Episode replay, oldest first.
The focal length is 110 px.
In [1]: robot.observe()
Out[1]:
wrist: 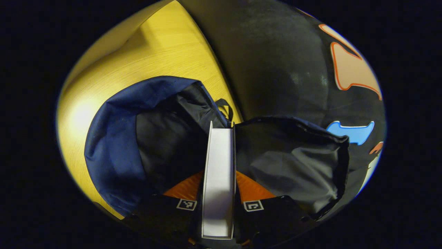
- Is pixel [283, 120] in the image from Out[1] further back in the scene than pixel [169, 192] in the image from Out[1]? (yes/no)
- yes
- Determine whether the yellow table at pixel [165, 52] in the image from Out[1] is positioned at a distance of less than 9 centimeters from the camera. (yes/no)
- no
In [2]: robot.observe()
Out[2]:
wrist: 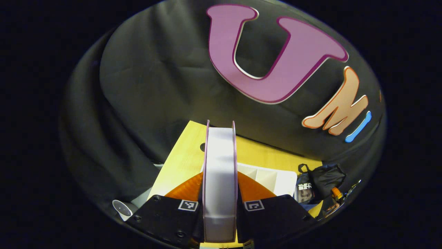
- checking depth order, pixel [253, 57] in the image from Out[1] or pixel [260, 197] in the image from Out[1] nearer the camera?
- pixel [260, 197] in the image from Out[1]
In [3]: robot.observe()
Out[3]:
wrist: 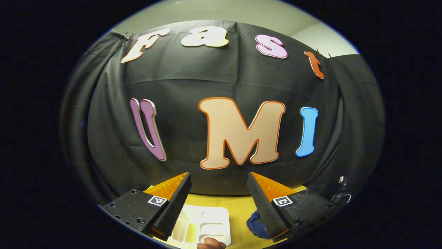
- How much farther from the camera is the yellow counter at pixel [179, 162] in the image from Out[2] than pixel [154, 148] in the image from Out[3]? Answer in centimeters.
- 6.4 centimeters
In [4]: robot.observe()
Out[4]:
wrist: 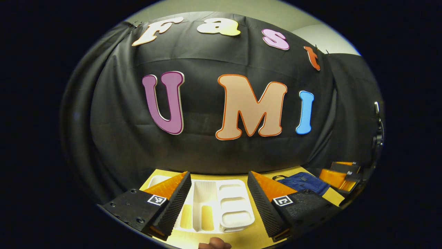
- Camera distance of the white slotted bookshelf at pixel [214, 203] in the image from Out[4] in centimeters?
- 35.1 centimeters
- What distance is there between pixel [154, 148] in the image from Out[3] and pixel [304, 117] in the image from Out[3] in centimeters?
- 60.6 centimeters
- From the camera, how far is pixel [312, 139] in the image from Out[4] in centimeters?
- 48.2 centimeters
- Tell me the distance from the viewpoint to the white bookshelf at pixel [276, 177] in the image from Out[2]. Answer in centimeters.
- 28.8 centimeters
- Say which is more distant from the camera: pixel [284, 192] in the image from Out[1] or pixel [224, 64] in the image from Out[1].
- pixel [224, 64] in the image from Out[1]
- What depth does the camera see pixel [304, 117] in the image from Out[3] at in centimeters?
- 36.2 centimeters
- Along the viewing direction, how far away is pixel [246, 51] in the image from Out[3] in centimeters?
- 29.4 centimeters
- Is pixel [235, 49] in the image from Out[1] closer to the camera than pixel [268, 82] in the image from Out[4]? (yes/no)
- yes
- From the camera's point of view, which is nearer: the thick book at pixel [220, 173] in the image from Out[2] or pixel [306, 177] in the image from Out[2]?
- the thick book at pixel [220, 173] in the image from Out[2]
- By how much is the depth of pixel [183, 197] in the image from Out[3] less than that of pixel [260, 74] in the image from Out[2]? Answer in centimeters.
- 13.0 centimeters
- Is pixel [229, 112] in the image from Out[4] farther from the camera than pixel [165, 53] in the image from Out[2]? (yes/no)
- yes
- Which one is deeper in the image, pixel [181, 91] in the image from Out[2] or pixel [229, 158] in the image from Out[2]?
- pixel [181, 91] in the image from Out[2]
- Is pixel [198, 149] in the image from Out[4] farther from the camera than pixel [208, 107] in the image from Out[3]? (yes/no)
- yes
